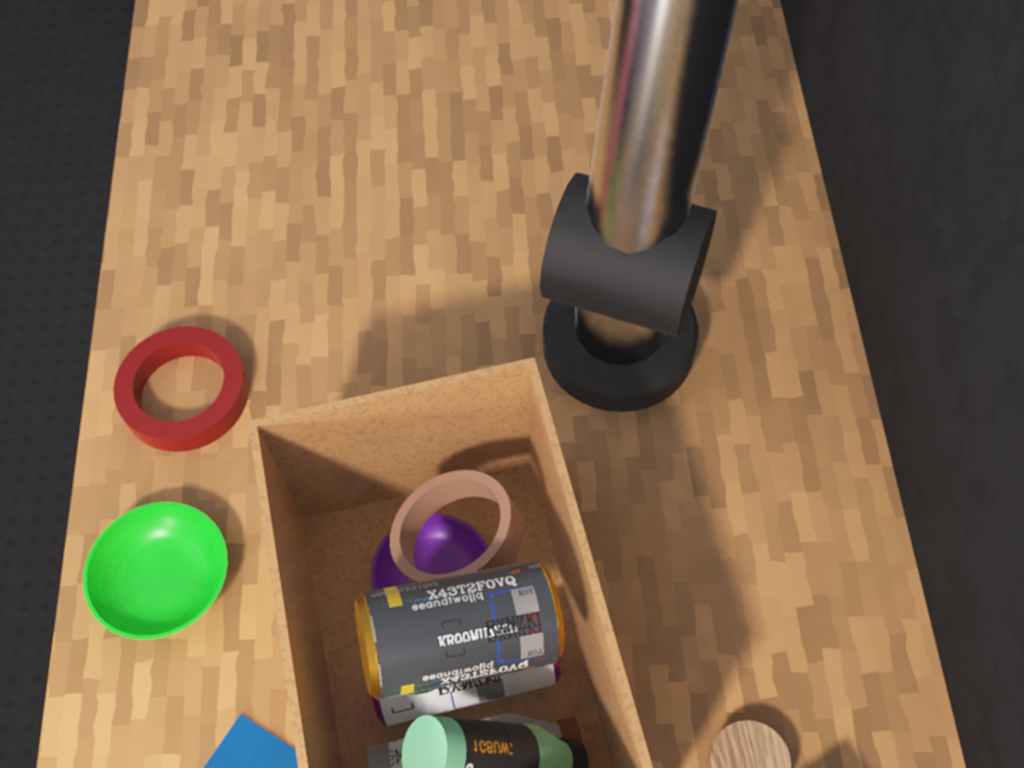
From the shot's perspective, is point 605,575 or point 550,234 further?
point 605,575

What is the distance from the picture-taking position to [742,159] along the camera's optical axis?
109.7 cm

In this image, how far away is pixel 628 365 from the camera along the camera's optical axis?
953 mm

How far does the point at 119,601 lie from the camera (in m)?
0.90

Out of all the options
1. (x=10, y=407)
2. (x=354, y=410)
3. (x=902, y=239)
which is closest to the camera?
(x=354, y=410)

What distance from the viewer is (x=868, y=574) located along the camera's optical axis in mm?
899

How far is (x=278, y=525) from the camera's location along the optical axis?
780 millimetres

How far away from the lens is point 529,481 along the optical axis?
37.03 inches

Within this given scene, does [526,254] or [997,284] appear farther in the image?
[526,254]

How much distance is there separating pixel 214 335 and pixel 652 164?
1.384ft

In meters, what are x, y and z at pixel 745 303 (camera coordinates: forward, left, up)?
(1.020, -0.205, 0.071)

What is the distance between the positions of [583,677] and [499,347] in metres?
0.29

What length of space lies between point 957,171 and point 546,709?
0.47 meters

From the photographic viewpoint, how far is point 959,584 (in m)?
0.82

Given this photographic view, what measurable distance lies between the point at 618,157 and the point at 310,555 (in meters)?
0.39

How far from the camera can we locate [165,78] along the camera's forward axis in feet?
3.82

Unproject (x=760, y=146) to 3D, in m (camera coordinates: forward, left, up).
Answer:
(1.104, -0.236, 0.226)
